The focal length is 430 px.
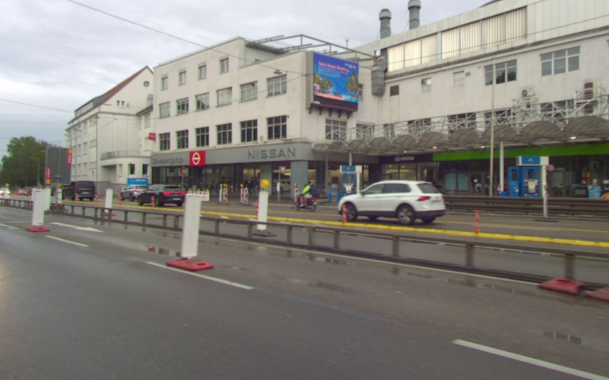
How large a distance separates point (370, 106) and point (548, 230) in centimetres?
3307

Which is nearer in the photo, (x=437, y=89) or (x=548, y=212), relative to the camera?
(x=548, y=212)

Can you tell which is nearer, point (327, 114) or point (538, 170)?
point (538, 170)

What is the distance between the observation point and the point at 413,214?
15.6 metres

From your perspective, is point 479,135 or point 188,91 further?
point 188,91

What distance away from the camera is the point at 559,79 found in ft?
106

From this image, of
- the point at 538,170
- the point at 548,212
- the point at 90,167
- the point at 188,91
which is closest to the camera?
the point at 548,212

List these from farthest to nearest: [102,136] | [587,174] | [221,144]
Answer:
[102,136]
[221,144]
[587,174]

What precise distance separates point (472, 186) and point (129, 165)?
49588mm

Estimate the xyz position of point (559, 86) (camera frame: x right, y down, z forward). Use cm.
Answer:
(1963, -771, 3223)

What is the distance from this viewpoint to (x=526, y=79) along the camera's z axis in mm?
34168

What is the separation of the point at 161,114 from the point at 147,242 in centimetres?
5144

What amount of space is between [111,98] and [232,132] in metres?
37.7

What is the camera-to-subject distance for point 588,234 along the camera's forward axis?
12.6 m

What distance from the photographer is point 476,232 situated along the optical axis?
12623 mm

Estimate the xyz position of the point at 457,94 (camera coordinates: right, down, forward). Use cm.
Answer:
(1411, -851, 3897)

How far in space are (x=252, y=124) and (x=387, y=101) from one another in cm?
1442

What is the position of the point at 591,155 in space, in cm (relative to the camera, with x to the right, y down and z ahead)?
(2093, -243, 3059)

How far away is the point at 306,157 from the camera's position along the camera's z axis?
3962 cm

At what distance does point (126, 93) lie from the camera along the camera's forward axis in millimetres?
74874

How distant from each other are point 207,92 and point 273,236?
40355 millimetres

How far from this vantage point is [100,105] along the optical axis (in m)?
73.2

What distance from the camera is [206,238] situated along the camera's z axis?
1183 cm
